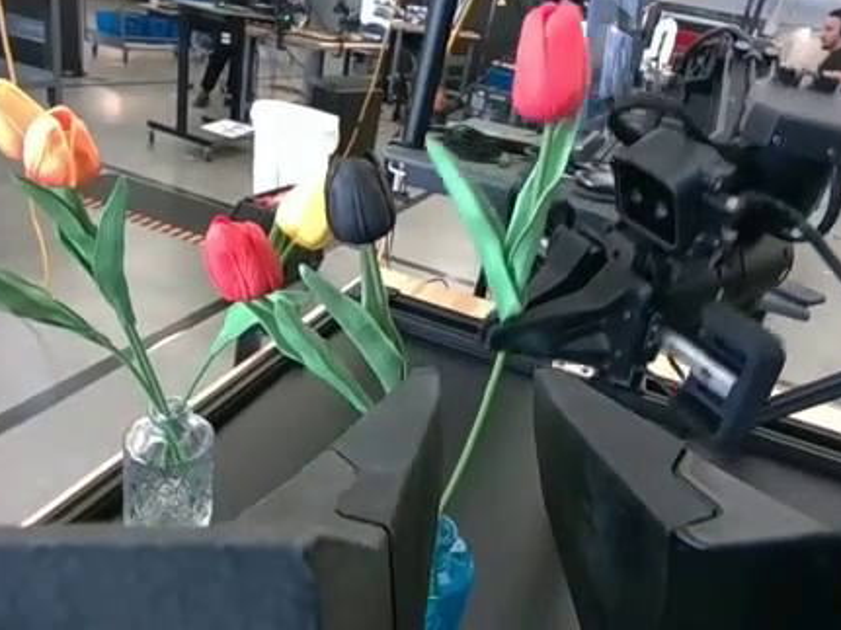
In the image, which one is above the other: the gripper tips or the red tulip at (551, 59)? the red tulip at (551, 59)
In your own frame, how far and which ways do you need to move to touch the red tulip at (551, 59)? right: 3.9 cm / up: 5.4 cm / forward: 18.8 cm
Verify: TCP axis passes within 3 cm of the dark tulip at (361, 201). no
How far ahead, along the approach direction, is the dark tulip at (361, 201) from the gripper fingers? 21.0 cm
